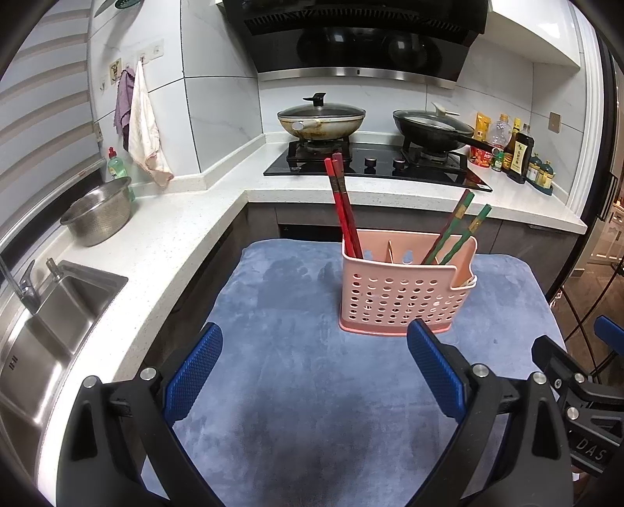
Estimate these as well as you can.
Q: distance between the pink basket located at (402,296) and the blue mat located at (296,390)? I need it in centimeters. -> Estimated: 18.6 cm.
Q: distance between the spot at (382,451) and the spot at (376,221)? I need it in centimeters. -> Estimated: 56.7 cm.
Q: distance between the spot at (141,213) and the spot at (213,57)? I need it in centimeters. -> Estimated: 56.0 cm.
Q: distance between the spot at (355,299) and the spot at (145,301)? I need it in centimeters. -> Estimated: 33.9 cm.
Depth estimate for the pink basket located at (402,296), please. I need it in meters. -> It's 0.287 m away.
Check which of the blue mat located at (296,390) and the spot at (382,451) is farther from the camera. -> That's the blue mat located at (296,390).
